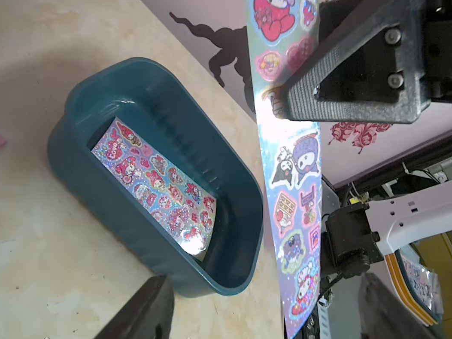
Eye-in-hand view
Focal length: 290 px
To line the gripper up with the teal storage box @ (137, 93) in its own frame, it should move 14.9 centimetres to the left and 3.5 centimetres down.
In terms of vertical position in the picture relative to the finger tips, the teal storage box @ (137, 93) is further up.
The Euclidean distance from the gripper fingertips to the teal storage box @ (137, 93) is 31.1 centimetres.
